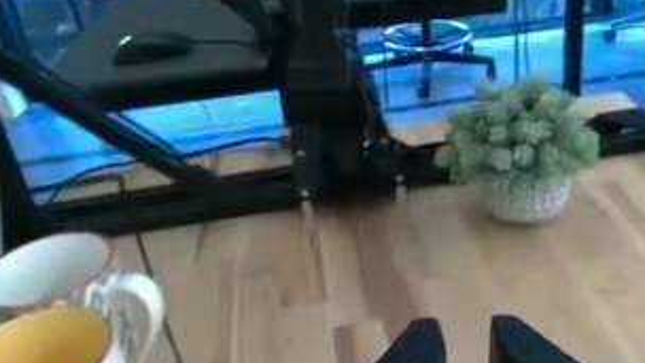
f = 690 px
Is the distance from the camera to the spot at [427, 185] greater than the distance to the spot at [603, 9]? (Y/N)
N
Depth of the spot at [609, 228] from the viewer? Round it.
around 66 centimetres
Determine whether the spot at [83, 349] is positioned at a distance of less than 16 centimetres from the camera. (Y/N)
N
